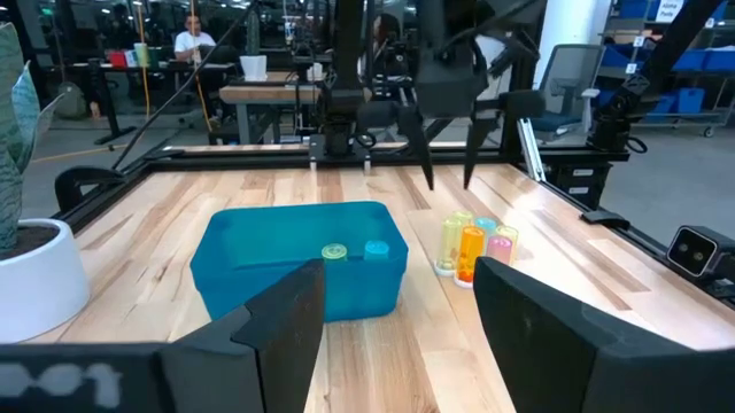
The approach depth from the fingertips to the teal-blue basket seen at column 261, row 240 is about 285 millimetres.
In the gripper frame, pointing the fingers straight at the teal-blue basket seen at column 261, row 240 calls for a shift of 134 millimetres left and 120 millimetres down.
